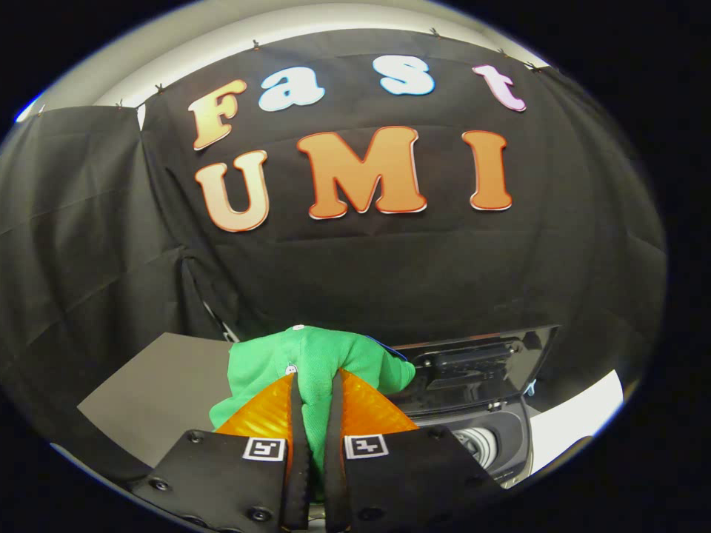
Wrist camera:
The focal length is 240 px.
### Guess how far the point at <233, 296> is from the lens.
91.3 cm

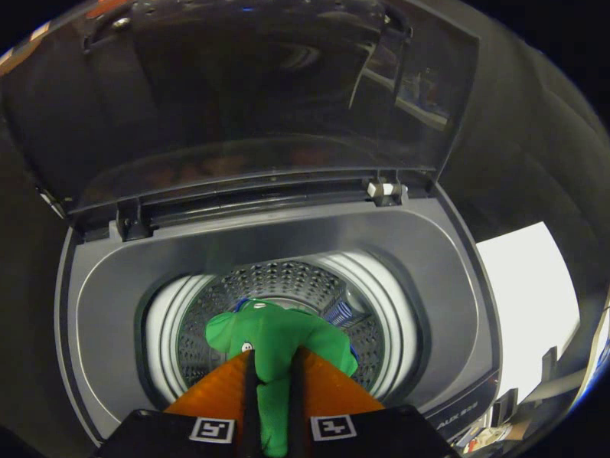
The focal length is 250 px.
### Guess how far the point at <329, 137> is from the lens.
20.5 cm

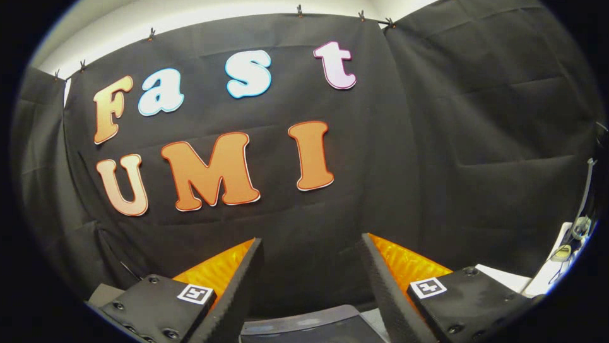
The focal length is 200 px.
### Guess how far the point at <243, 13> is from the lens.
75.9 cm

